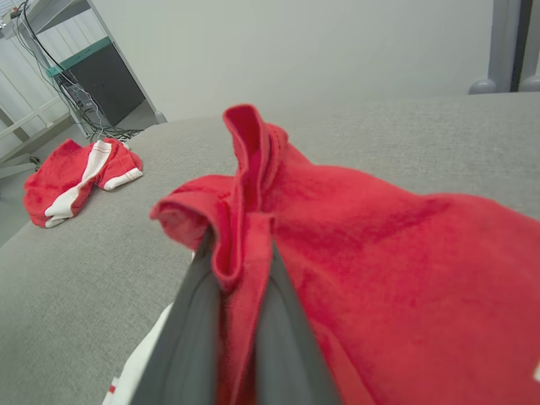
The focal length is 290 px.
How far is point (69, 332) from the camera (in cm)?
24.2
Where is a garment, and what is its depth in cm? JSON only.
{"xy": [100, 164], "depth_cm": 45.4}
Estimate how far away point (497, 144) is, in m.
0.209
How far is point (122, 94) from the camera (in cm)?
212.6
